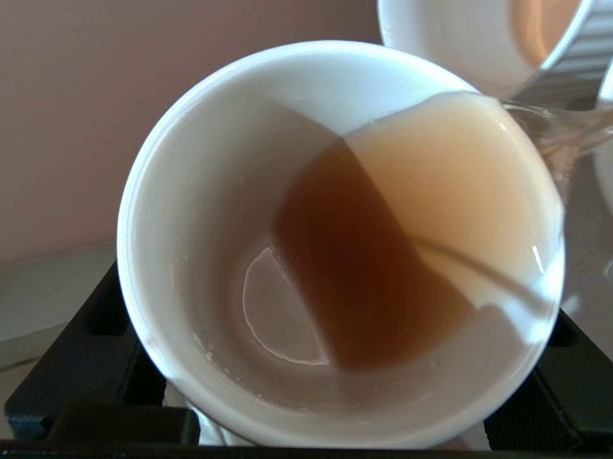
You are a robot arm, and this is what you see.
Given the point at column 325, row 24 and the point at column 248, row 331, return the one closer to the camera.
The point at column 248, row 331

The point at column 263, row 206: less than 11 inches from camera?
Yes

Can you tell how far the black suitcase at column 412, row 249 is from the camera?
This photo doesn't show any black suitcase.

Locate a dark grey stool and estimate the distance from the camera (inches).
I can't find the dark grey stool in this picture.

